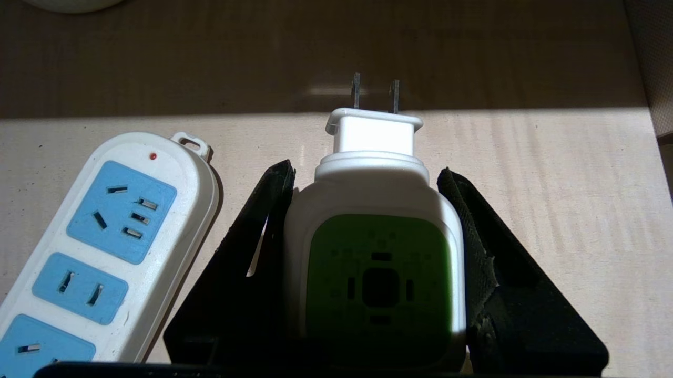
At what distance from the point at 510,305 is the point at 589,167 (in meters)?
0.169

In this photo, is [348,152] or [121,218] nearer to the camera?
[348,152]

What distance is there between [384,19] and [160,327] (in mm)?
212

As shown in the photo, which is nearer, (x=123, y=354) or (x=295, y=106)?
(x=123, y=354)

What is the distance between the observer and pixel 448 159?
0.628ft

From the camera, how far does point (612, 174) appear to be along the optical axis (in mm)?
191

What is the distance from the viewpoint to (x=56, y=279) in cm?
14.0

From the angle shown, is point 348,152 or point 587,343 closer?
point 587,343

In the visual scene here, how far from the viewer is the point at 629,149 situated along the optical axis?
0.638 ft

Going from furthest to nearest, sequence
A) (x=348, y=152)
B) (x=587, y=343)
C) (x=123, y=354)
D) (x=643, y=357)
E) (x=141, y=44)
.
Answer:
1. (x=141, y=44)
2. (x=643, y=357)
3. (x=123, y=354)
4. (x=348, y=152)
5. (x=587, y=343)

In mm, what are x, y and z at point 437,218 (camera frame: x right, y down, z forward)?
(24, 7, 82)

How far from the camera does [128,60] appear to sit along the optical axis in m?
0.198

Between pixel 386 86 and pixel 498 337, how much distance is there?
16.0 centimetres

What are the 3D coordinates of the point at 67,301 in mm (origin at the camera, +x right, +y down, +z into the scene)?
(-112, 47, 139)

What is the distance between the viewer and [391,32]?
0.679 ft

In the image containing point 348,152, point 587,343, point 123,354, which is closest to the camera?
point 587,343

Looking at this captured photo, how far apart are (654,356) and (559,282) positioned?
0.056m

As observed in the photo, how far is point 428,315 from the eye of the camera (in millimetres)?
75

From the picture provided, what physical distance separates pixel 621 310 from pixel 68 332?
261mm

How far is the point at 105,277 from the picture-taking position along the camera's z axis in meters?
0.141

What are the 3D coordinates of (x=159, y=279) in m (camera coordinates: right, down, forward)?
(-0.077, 0.039, 0.146)

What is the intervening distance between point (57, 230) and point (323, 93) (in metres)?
0.144

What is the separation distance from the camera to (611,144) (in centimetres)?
19.5
